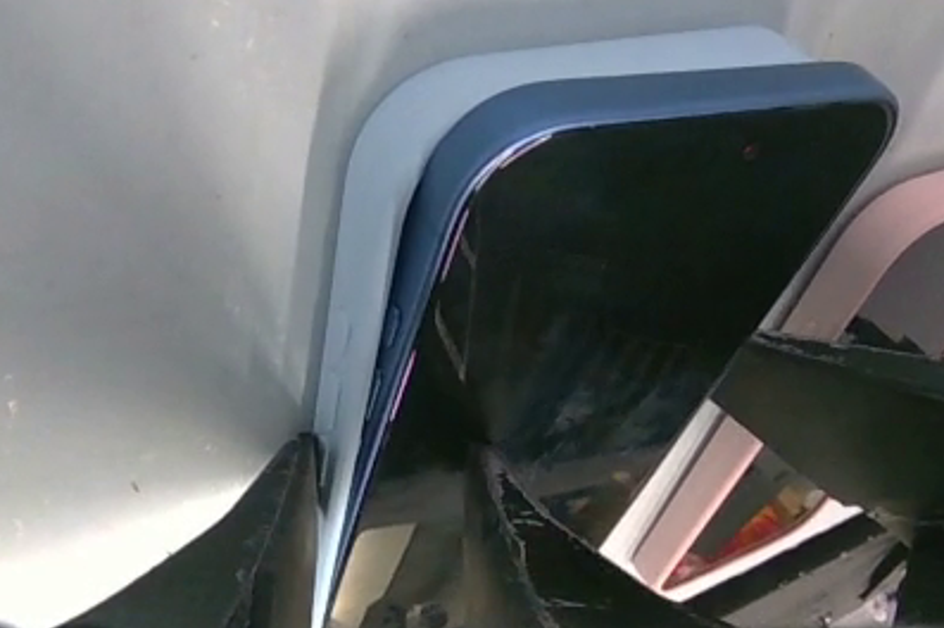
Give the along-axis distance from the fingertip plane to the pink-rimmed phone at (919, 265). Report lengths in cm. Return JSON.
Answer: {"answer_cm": 5.8}
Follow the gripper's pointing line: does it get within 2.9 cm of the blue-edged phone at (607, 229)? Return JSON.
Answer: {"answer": false}
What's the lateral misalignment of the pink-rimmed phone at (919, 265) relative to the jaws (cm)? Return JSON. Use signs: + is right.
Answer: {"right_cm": 11.2}
